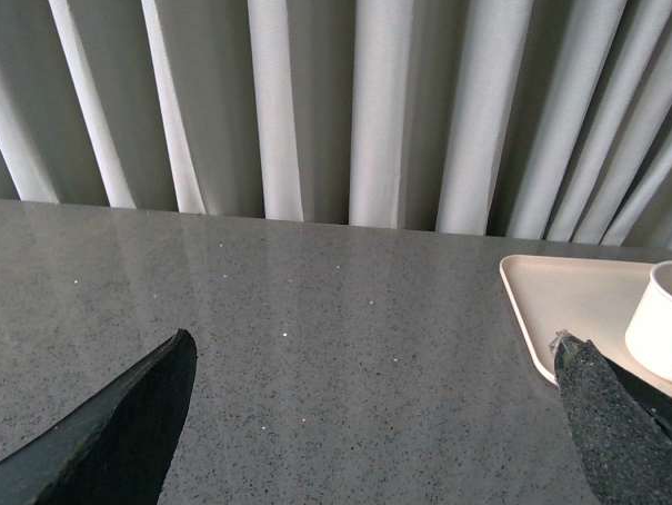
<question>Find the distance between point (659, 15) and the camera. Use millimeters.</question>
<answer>Around 458 mm</answer>
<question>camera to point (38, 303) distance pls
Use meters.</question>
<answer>Around 0.499 m</answer>
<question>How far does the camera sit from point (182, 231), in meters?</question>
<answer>Around 0.644 m</answer>
